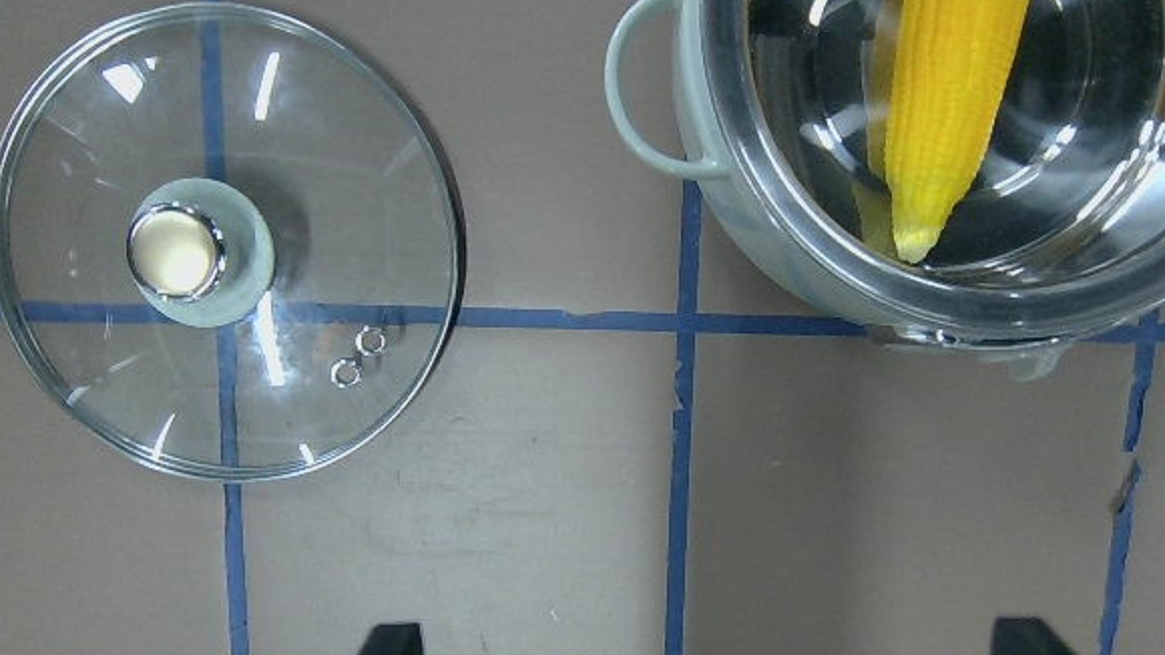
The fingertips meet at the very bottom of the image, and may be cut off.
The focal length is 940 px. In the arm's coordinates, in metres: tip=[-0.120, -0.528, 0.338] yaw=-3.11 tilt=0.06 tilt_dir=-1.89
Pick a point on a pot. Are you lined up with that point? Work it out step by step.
Pot: pixel (1113, 195)
Where the gripper would land: (661, 395)
Gap right in the image ~ 0.201 m
Gap up in the image ~ 0.094 m
Image right, in the arm's axes = (cos(yaw), sin(yaw)) = (cos(-3.11), sin(-3.11)) = (-1.000, -0.032)
Image up, in the arm's axes = (-sin(yaw), cos(yaw)) = (0.032, -1.000)
Move = gap right * image right + gap up * image up = 0.201 * (-1.000, -0.032) + 0.094 * (0.032, -1.000) = (-0.198, -0.100) m
Goal = tip + move = (-0.120, -0.528) + (-0.198, -0.100) = (-0.318, -0.628) m
Distance to move = sqrt((-0.198)**2 + (-0.100)**2) = 0.222 m
Lined up (within 0.02 m)? 0.222 >= 0.02, so no
